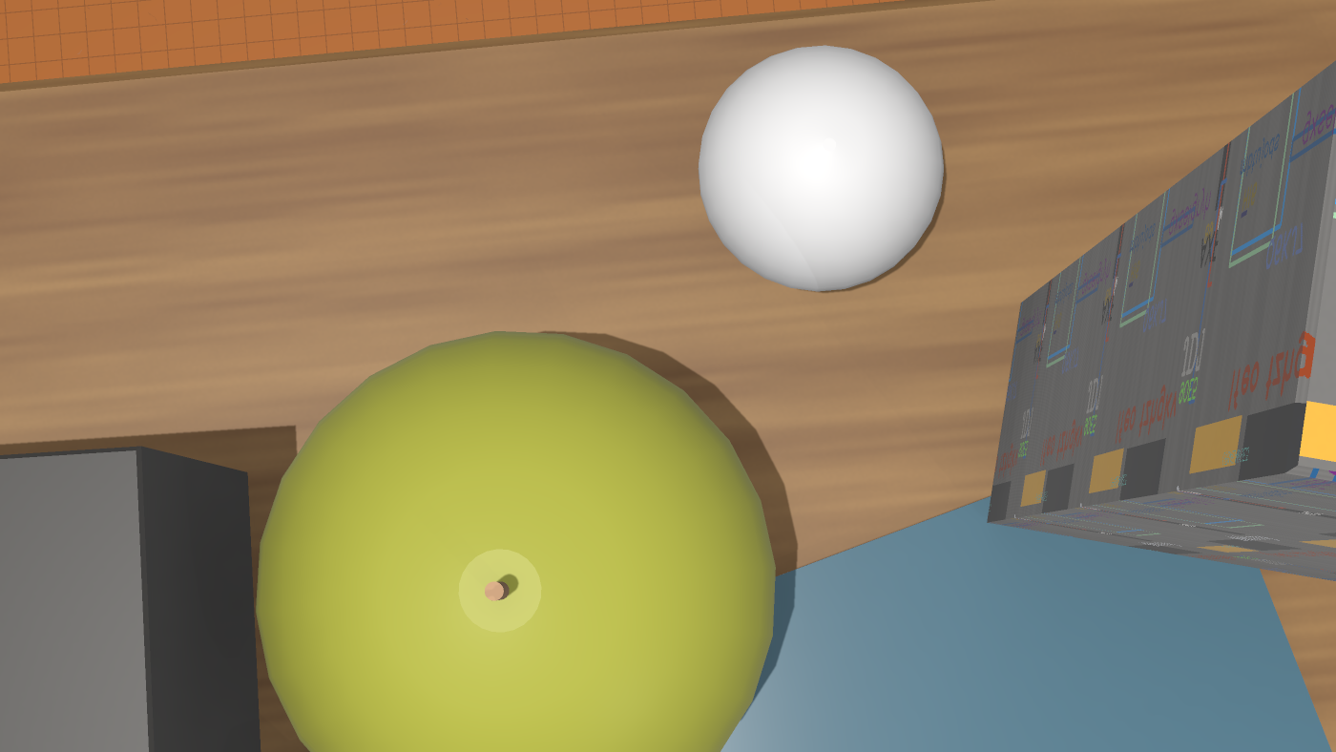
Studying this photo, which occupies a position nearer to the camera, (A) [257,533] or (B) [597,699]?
(B) [597,699]

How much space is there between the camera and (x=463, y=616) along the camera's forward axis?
11.59 inches

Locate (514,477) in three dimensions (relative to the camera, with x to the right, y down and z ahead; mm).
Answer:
(-21, 14, 298)

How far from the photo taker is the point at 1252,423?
0.20 metres

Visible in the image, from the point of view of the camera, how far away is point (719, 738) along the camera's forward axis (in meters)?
0.32

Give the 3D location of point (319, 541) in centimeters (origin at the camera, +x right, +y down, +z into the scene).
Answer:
(-4.9, 2.3, 30.4)

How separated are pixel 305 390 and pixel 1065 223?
5.25 inches

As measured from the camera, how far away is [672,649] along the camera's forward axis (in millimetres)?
301

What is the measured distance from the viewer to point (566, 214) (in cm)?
37.4

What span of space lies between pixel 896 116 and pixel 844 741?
0.344ft

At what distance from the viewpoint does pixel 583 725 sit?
298mm

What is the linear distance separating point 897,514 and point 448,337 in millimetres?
82

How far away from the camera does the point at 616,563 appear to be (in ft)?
0.97

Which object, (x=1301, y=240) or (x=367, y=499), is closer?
(x=1301, y=240)

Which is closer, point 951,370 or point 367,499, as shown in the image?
point 367,499

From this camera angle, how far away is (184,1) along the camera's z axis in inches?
52.79
